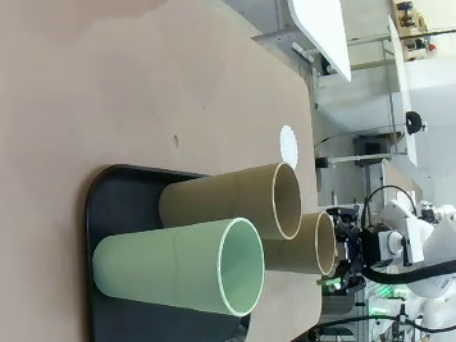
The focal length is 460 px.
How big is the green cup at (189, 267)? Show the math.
Real span ≈ 17.2 cm
Edges: (92, 267), (264, 267)
Span in the image = 264 − 92 = 172 px
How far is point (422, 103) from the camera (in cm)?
401.9
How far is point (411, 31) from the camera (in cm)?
399.7
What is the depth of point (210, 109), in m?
0.689
